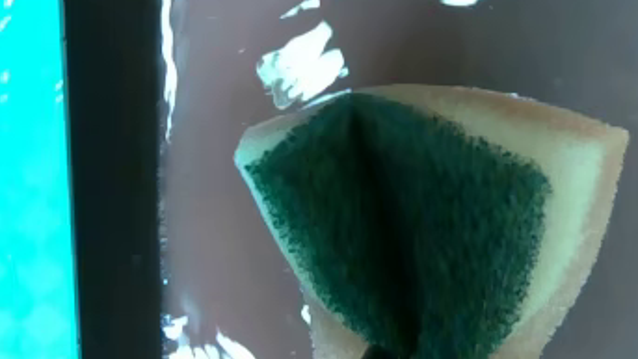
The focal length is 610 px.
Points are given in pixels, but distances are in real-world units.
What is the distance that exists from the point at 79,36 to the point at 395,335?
0.114 m

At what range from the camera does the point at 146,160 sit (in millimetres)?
189

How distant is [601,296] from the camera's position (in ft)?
0.619

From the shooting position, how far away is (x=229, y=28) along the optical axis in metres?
0.181

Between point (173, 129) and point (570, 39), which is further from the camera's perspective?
point (173, 129)

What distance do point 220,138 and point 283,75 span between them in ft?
0.091

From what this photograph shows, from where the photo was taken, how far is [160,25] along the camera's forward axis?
18.3 cm

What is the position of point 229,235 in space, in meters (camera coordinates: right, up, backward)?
(-0.027, -0.017, -0.199)

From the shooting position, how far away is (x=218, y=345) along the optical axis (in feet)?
0.692

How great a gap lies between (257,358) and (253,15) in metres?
0.111

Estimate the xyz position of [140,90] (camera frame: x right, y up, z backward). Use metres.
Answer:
(-0.050, 0.026, -0.182)

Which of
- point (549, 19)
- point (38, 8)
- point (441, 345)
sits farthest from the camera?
point (38, 8)

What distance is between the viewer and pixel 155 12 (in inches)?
7.11

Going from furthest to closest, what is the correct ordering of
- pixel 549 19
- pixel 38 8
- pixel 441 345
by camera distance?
1. pixel 38 8
2. pixel 549 19
3. pixel 441 345

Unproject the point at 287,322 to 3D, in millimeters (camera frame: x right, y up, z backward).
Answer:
(-9, -47, -206)

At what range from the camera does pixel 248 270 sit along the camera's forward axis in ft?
0.663

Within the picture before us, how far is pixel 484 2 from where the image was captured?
16.9cm

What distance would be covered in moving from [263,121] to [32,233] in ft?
0.274

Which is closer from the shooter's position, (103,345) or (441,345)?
(441,345)

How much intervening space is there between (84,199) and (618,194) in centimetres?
15.2

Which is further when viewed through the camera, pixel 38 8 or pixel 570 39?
pixel 38 8

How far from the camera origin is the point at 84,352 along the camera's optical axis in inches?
6.85

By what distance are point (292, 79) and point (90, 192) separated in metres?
0.062
